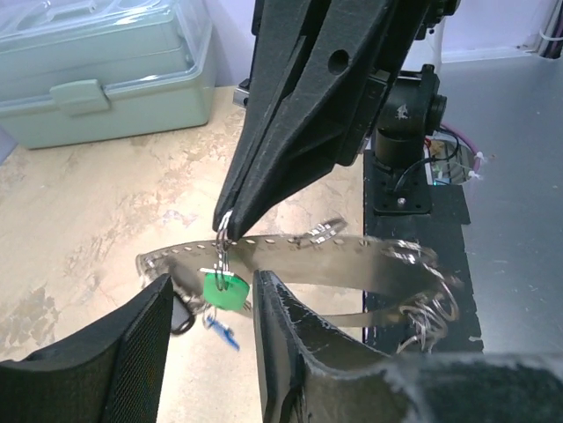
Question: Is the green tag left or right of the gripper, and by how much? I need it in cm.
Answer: right: 0.4 cm

